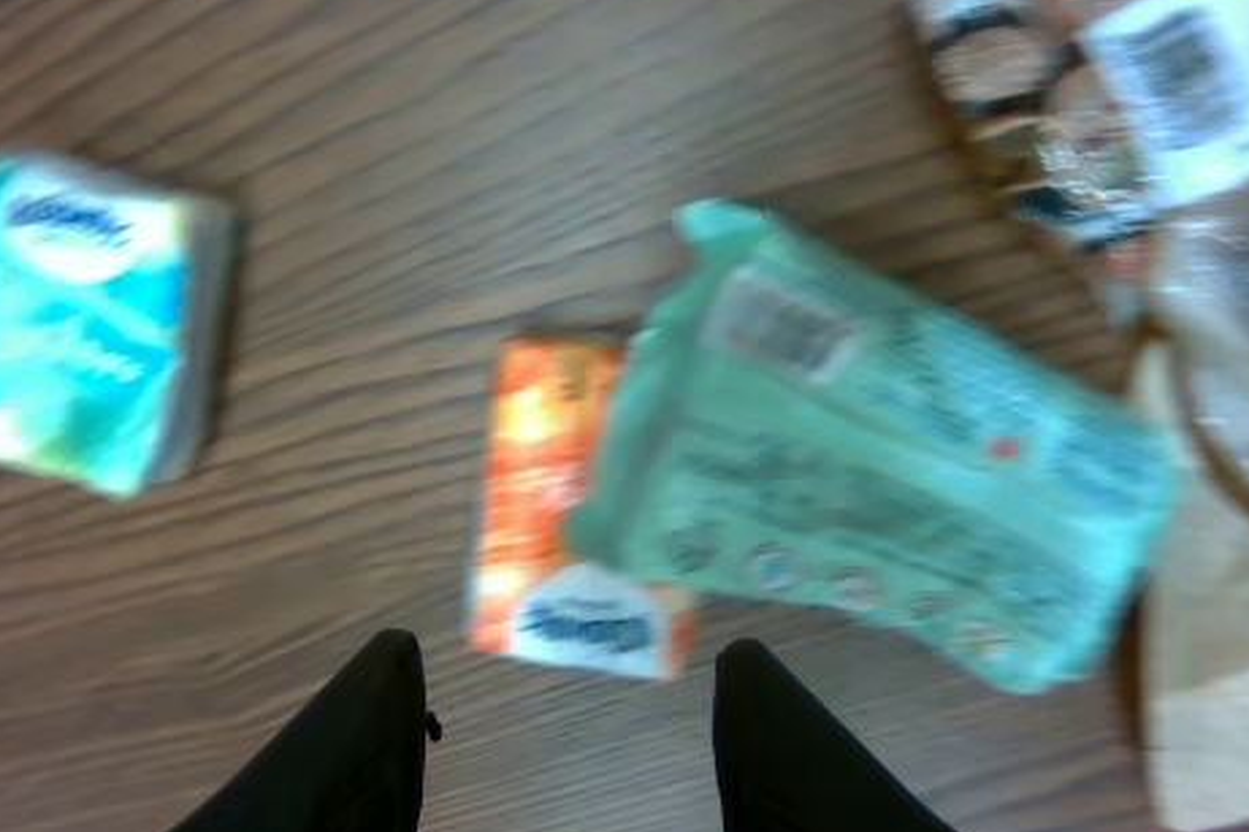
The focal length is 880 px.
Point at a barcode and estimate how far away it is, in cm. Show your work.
Position in the image: (787, 331)
Edge pixels: (718, 300), (841, 358)
Apparent size = √((841 − 718)² + (358 − 300)²) = 136 px
Actual size ≈ 2.7 cm
Distance = focal length × actual size / apparent size = 880 × 2.7 / 136 = 17.5 cm
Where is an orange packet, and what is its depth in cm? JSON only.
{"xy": [564, 613], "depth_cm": 20.0}
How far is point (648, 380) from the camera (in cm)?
18.5
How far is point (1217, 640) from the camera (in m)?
0.202
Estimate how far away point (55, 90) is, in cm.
22.3
